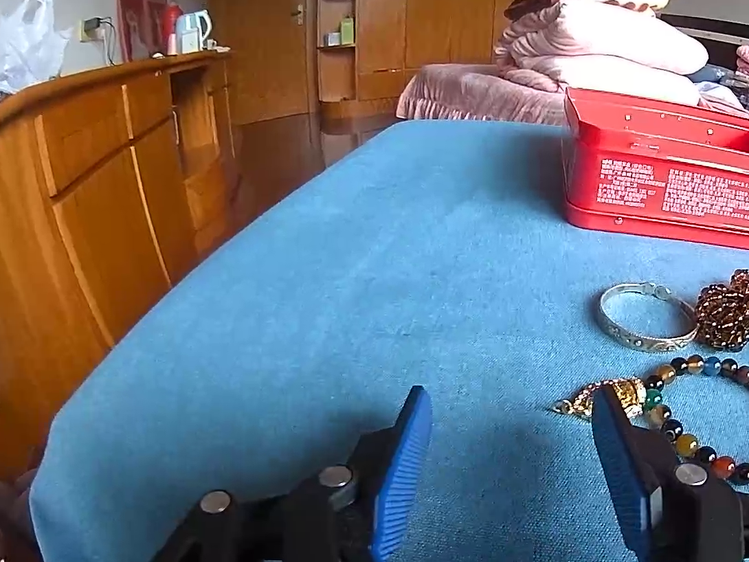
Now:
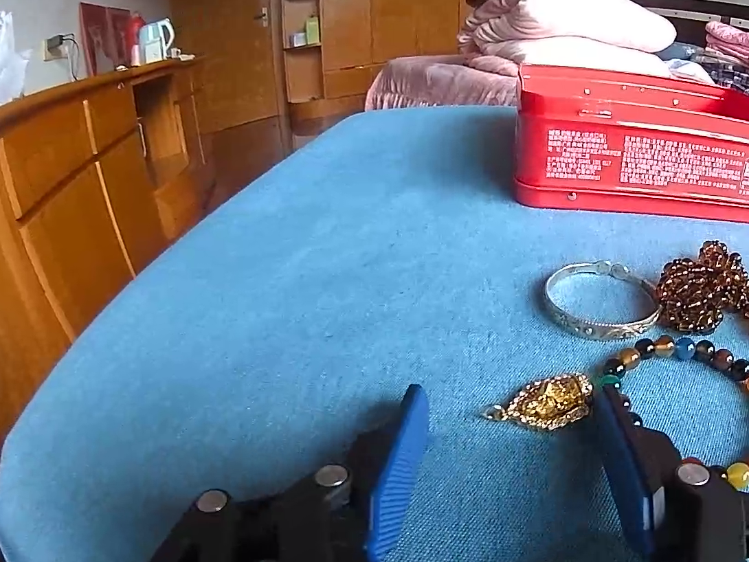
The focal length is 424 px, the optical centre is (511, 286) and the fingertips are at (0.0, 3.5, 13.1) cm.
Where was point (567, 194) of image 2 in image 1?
[614, 219]
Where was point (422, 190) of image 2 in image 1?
[474, 206]
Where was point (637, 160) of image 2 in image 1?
[679, 191]
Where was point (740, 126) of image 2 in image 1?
out of view
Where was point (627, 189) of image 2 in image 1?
[668, 218]
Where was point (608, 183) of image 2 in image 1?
[652, 211]
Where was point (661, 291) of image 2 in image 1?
[699, 312]
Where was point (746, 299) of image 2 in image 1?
out of view
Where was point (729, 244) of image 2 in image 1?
out of view
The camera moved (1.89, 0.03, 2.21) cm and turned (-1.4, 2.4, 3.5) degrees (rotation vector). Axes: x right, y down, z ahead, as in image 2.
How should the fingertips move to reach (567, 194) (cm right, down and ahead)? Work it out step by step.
In image 1: (614, 219)
Lens distortion: too large to triangulate
Depth by eye ≈ 24.3 cm
Right of the camera ≈ 3.3 cm
Down from the camera ≈ -5.4 cm
From the fingertips = (right, down, depth) − fingertips = (3.3, -5.4, 24.3) − (0.0, 3.5, 13.1) = (3.3, -8.9, 11.2) cm
If I closed now, would that point be between the fingertips? no
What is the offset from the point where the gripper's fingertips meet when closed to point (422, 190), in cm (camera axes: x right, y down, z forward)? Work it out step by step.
In image 1: (474, 206)
Lens distortion: too large to triangulate
Depth by eye ≈ 26.5 cm
Right of the camera ≈ -5.8 cm
Down from the camera ≈ -6.2 cm
From the fingertips = (right, down, depth) − fingertips = (-5.8, -6.2, 26.5) − (0.0, 3.5, 13.1) = (-5.8, -9.7, 13.4) cm
If I closed now, would that point be between the fingertips? no
